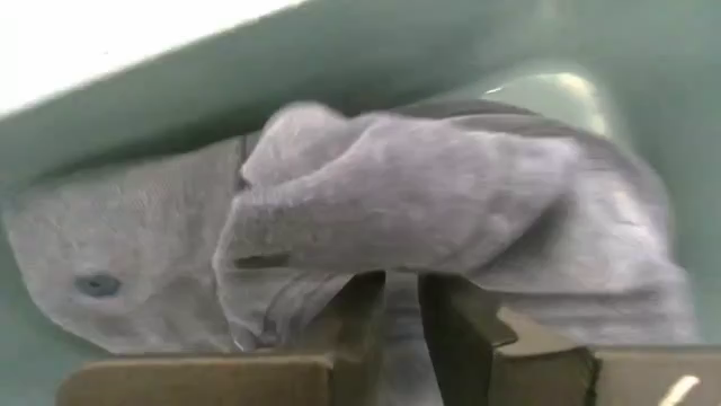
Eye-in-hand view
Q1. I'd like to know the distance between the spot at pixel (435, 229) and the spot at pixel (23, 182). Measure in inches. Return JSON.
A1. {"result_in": 8}

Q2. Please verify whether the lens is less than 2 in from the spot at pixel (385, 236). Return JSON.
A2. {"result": false}

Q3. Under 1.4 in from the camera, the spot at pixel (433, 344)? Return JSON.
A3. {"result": false}

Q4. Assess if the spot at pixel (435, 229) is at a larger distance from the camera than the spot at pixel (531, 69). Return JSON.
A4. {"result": false}

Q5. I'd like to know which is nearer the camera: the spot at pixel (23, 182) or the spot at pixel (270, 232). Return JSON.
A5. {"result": "spot at pixel (270, 232)"}

